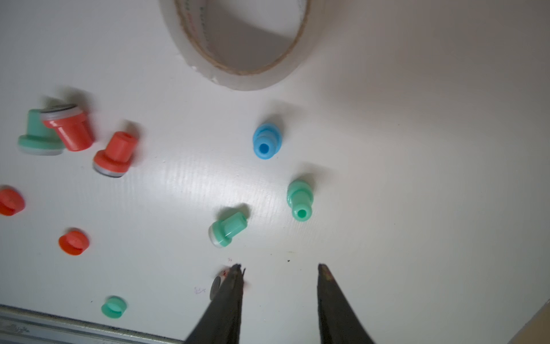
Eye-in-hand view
left/right distance from the fingertips to the tape roll at pixel (245, 52)
A. 30 mm left
B. 30 mm right
A
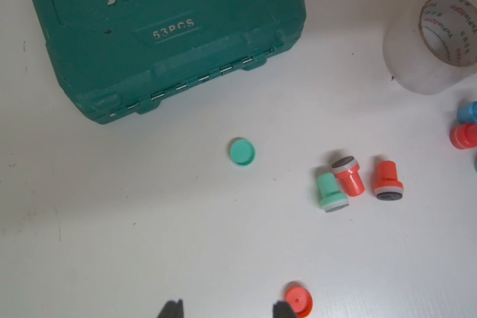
left/right distance from the fingertips to the tape roll at pixel (440, 37)
A. 264 mm right
B. 264 mm left
A
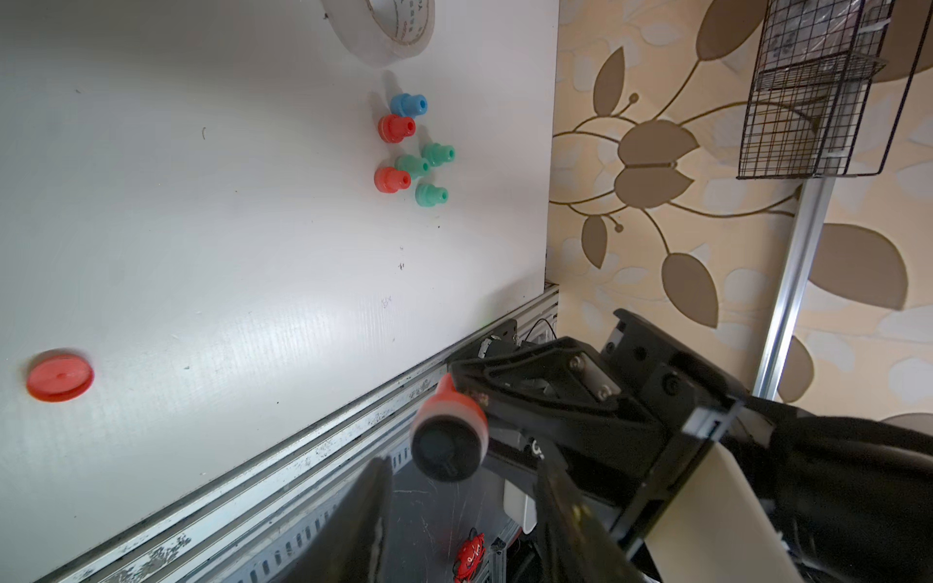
left/right distance from the fingertips to the tape roll at pixel (384, 31)
A. 71 mm right
B. 71 mm left
B
